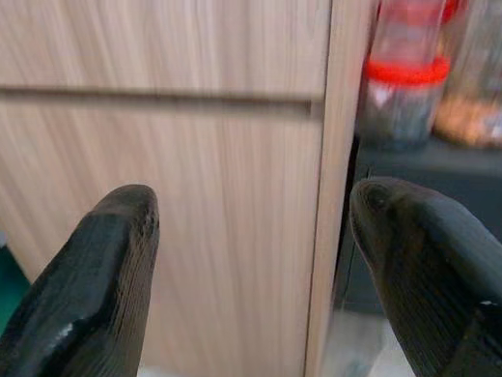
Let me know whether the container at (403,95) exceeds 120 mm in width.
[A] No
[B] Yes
A

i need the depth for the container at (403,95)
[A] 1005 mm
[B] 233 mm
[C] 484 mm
C

